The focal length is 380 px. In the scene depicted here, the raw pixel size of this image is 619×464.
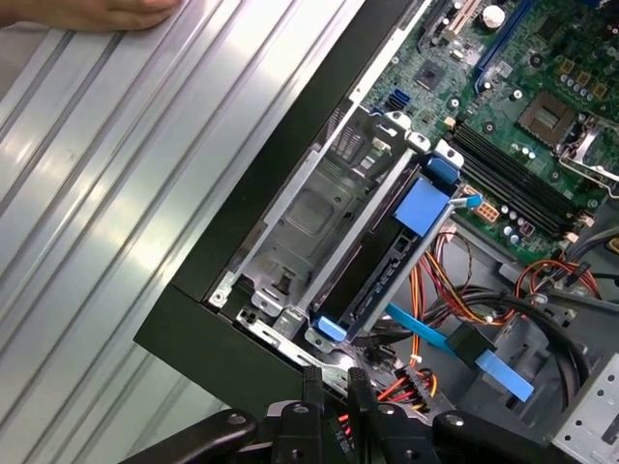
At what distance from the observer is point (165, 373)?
37.4 cm

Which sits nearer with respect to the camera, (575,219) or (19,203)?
(575,219)

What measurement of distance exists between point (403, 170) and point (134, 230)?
27.1 cm

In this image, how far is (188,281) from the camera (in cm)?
19.3

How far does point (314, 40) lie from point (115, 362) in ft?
1.208

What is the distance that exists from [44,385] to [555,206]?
0.517 metres

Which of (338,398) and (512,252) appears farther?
(512,252)

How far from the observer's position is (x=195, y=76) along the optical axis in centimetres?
36.4

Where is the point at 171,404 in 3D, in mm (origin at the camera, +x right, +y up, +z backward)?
(-136, -165, -375)

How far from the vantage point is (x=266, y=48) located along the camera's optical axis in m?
0.364

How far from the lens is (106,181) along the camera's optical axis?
36.6 cm

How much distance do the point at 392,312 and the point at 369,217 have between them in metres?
0.080

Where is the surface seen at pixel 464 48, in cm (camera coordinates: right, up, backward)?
(14.3, 17.3, -34.9)

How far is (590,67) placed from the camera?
349mm

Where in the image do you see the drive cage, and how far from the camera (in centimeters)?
(309, 222), 36.7 centimeters

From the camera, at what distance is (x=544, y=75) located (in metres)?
0.350

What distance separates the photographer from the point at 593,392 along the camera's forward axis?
0.684ft

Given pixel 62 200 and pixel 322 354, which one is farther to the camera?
pixel 62 200
